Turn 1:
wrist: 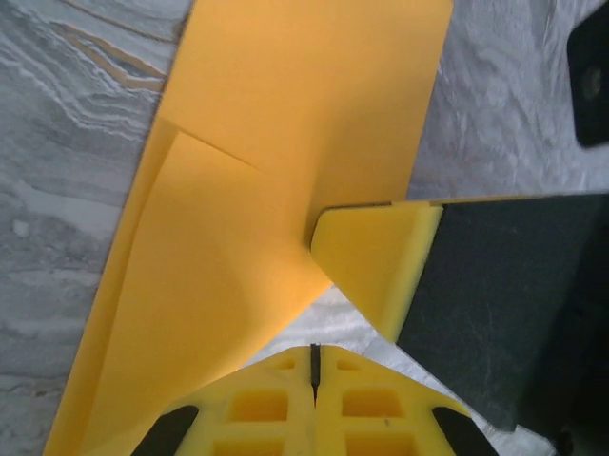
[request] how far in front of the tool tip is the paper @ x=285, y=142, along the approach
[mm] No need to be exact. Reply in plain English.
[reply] The along-axis distance from the fingertips to the paper @ x=285, y=142 works out to 39 mm.
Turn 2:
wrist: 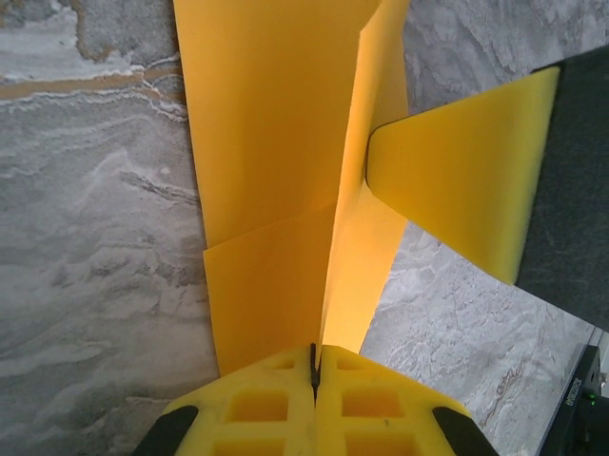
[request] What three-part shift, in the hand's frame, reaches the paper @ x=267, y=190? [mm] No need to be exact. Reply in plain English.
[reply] Expressed in the hand's own frame, the displacement to the paper @ x=267, y=190 is 12 mm left, 40 mm up and 18 mm forward.
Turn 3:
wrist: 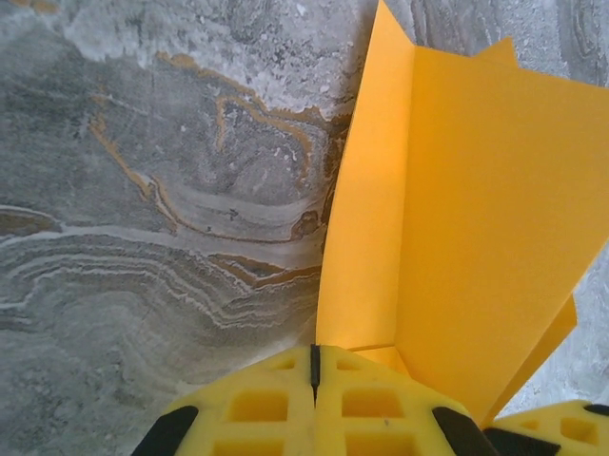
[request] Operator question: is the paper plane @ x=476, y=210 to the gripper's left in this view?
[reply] Nope
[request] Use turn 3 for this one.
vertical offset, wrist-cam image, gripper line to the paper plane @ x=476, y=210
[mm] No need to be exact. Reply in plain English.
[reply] Measured in the wrist cam image, the paper plane @ x=476, y=210's vertical distance from the end effector's aim line is 31 mm up.
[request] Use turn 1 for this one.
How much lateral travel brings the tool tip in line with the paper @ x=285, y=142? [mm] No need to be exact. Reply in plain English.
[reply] The sideways correction needed to align the end effector with the paper @ x=285, y=142 is 8 mm left.
